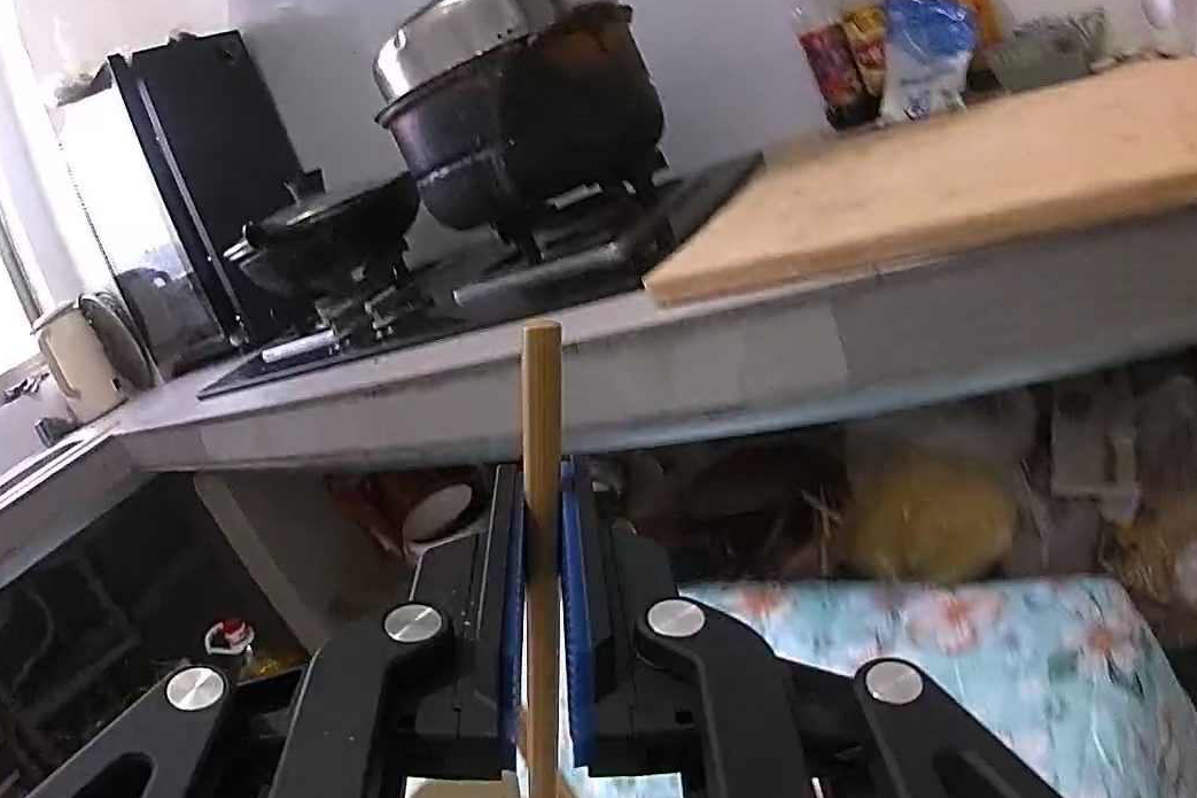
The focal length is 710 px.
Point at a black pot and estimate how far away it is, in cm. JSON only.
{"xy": [541, 116], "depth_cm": 60.5}
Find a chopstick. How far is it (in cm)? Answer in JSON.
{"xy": [541, 380], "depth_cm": 11.3}
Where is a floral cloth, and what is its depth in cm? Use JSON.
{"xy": [1057, 666], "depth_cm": 31.4}
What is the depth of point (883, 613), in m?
0.431
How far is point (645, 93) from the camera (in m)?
0.659
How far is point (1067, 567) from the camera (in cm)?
49.6
